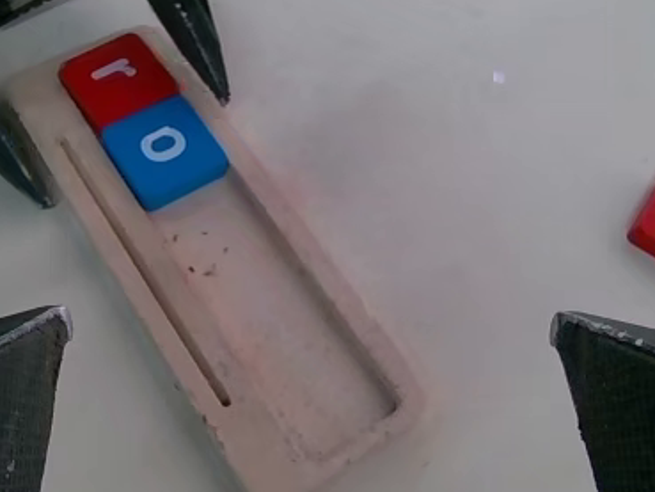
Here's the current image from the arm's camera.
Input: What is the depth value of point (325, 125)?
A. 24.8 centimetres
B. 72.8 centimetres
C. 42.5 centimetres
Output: A. 24.8 centimetres
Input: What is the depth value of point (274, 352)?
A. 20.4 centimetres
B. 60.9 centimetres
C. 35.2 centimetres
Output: A. 20.4 centimetres
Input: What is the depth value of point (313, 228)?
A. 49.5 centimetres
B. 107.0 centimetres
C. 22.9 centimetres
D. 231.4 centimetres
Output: C. 22.9 centimetres
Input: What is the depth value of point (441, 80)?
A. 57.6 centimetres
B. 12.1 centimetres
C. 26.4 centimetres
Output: C. 26.4 centimetres
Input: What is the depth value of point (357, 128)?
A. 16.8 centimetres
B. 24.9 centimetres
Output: B. 24.9 centimetres
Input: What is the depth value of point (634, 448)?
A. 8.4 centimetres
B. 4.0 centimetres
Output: A. 8.4 centimetres
